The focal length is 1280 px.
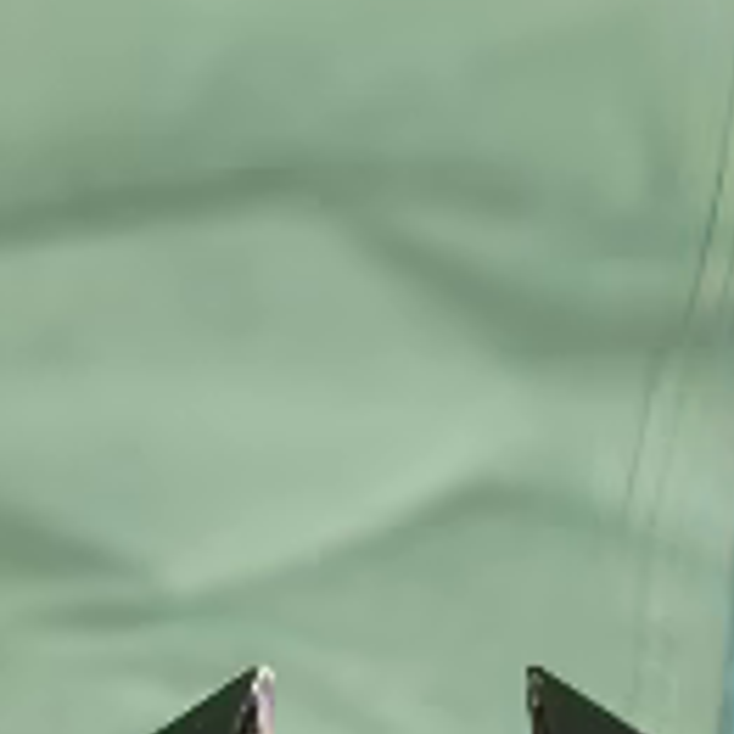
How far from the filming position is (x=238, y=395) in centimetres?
35.9

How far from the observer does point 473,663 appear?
35.1cm

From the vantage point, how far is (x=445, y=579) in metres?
0.350

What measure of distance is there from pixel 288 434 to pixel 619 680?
0.113 m

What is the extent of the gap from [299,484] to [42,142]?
119 millimetres

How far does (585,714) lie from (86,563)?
0.833 ft

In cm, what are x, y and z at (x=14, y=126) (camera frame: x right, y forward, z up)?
(-9.9, 36.5, 6.7)

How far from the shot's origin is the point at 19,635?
382mm

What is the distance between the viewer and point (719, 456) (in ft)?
1.085

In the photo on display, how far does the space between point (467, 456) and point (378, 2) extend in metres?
0.119

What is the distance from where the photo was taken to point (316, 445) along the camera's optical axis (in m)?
0.355

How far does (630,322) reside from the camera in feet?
1.091

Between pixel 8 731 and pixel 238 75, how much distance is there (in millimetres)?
209

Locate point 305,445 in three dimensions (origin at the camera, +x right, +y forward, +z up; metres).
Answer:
(-0.017, 0.356, -0.022)

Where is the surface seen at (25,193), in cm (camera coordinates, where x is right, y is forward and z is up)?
(-9.6, 36.6, 4.9)

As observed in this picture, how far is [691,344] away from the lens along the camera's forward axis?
330 mm

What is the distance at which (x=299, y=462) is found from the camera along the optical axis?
1.171 ft

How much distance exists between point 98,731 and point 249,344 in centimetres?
13.1
